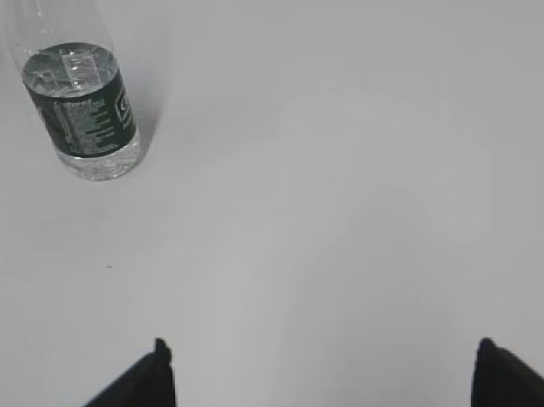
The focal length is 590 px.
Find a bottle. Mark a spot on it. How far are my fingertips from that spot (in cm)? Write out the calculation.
Where the fingertips would meet: at (325, 388), depth ≈ 12.1 cm
Bottle: at (80, 105), depth ≈ 39.5 cm
Ahead = object depth - fingertip depth = 39.5 - 12.1 = 27.4 cm
Right of the fingertips ≈ -16.6 cm
Down from the fingertips ≈ -13.2 cm
Straight-line distance = √(ahead² + right² + down²) = √(27.4² + (-16.6)² + (-13.2)²) = 34.6 cm
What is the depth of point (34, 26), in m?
0.36
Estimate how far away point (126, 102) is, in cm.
42.7
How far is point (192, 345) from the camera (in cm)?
37.4
